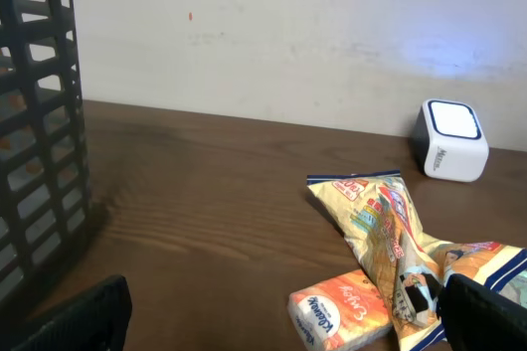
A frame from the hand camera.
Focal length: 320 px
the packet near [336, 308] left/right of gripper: Right
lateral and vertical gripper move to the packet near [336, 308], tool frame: Right by 4 centimetres; down by 12 centimetres
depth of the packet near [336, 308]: 24 centimetres
